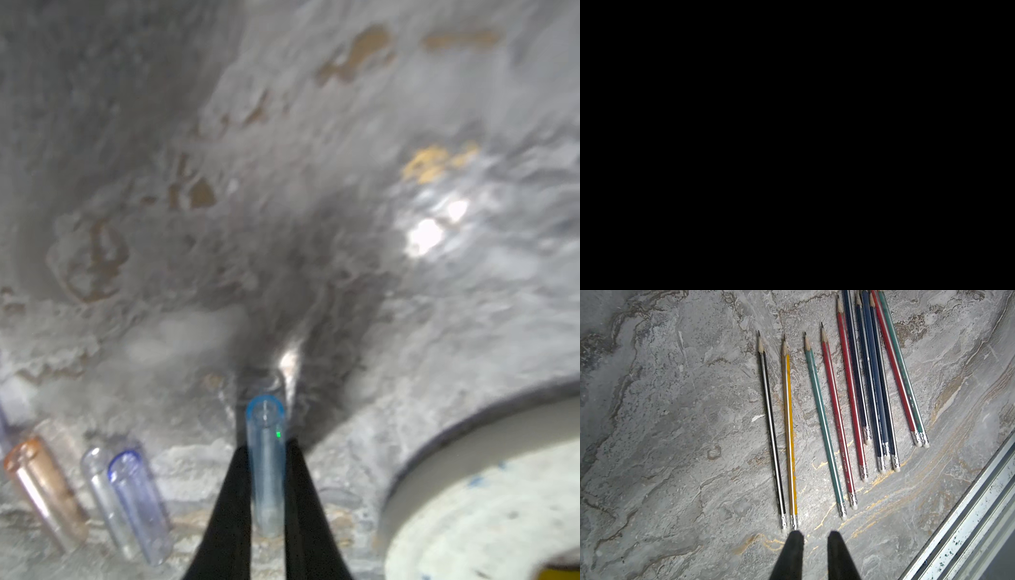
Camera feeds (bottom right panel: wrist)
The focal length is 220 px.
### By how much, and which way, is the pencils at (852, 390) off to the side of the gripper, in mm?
Approximately 36mm to the right.

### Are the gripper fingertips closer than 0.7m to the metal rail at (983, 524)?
yep

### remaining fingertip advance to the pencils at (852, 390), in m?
About 0.158m.

